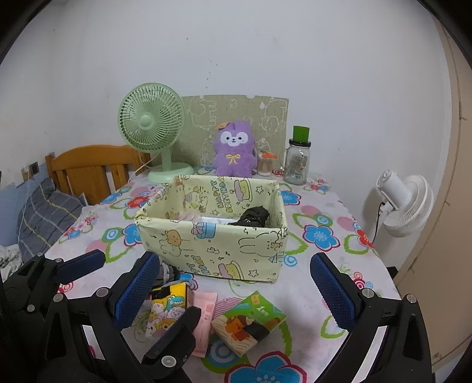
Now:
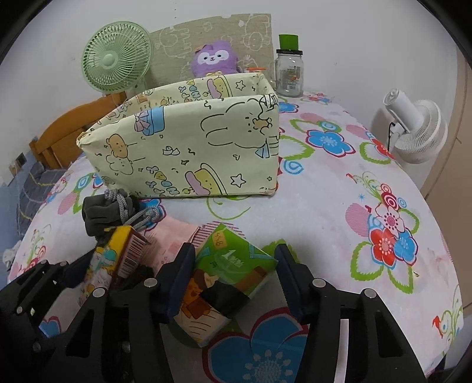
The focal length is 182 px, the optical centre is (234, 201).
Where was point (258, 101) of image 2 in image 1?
[277, 233]
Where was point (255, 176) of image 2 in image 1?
[265, 271]
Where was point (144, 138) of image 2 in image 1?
[196, 239]
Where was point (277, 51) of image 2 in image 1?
[290, 141]
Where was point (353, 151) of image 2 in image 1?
[338, 244]
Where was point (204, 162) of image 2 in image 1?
[234, 260]
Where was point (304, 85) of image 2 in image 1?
[309, 172]
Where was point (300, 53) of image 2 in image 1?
[309, 145]
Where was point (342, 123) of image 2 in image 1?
[335, 216]
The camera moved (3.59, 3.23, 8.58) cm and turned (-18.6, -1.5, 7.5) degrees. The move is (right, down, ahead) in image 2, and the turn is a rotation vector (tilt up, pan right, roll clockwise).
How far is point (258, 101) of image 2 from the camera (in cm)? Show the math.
Match in image 1: (277, 233)
Lens distortion: too large to triangulate
Depth by eye ≈ 10.8 cm
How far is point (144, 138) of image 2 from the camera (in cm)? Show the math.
Match in image 1: (196, 239)
Lens distortion: too large to triangulate
Depth by eye ≈ 12.9 cm
